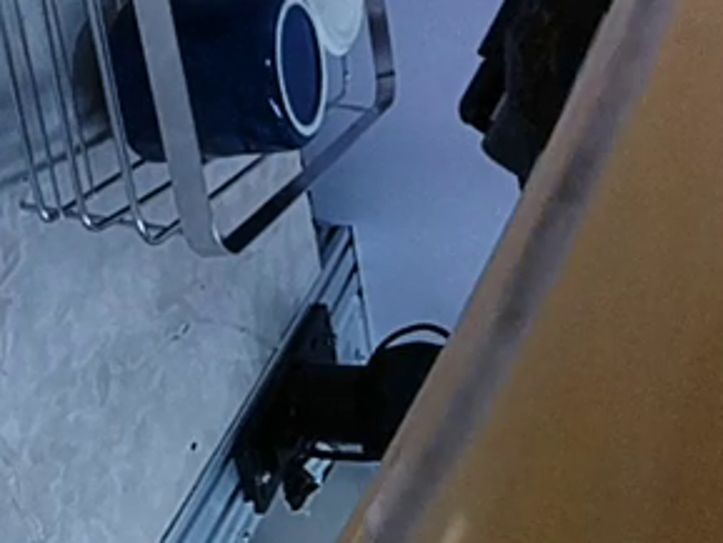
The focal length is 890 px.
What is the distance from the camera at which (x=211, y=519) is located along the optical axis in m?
0.575

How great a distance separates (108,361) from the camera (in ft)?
1.495

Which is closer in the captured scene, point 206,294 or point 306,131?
point 306,131

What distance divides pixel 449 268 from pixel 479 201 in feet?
0.279

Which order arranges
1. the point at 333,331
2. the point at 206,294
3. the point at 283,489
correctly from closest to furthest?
1. the point at 206,294
2. the point at 283,489
3. the point at 333,331

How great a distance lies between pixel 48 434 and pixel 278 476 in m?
0.280

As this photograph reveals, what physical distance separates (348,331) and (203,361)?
300mm

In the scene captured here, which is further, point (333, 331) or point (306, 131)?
point (333, 331)

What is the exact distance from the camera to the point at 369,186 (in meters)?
0.824

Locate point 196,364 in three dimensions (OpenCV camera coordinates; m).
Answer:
(-0.105, 0.059, 0.557)

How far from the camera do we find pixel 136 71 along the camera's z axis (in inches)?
16.17

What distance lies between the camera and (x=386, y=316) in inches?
35.89

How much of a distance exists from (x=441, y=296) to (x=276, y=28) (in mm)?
516

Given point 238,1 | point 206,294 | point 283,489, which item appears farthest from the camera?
point 283,489

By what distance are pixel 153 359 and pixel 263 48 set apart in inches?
7.97

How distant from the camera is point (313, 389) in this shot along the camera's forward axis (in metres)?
0.679

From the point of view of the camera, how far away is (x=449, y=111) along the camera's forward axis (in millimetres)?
757

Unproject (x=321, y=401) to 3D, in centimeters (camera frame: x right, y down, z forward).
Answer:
(-3.0, 9.9, 67.3)

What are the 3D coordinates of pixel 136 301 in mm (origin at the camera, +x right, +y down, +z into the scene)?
(-126, 17, 485)

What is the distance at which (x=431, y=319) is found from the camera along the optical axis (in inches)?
35.32

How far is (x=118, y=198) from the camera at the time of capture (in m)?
0.465

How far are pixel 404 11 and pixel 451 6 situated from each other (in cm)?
4.0
